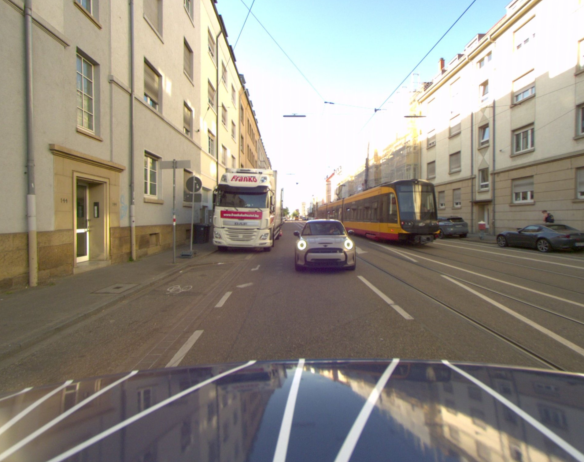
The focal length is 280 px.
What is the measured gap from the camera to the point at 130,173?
910 cm

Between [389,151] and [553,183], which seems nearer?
[553,183]

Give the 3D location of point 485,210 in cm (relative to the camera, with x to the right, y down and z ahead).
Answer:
(1511, -157, 2106)

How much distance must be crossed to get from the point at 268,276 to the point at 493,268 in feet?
22.9

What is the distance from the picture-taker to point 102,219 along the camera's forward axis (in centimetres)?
806

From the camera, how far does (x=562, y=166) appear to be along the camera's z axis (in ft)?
47.0

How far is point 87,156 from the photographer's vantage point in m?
7.48

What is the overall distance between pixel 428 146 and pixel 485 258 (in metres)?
22.0

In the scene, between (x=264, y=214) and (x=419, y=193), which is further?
(x=419, y=193)

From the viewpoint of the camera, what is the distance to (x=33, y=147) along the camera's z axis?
5871 mm

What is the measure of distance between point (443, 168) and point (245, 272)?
24.6m

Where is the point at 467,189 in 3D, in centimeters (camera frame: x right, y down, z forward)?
(1462, -340, 2244)

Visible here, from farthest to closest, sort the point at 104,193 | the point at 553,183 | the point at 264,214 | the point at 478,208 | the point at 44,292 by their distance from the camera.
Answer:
the point at 478,208, the point at 553,183, the point at 264,214, the point at 104,193, the point at 44,292

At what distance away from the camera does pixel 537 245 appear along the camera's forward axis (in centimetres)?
1199

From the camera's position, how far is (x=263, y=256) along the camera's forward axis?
39.5ft

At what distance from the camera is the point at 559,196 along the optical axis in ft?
47.9

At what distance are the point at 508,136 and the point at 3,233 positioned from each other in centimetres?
2445

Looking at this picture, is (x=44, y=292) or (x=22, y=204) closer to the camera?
(x=22, y=204)

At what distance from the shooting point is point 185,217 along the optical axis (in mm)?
14171

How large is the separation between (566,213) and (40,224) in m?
21.6

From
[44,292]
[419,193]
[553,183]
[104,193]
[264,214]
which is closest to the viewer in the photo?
[44,292]

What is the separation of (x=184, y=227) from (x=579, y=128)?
2068cm

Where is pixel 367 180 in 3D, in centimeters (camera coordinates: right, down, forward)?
(1228, -822, 4414)
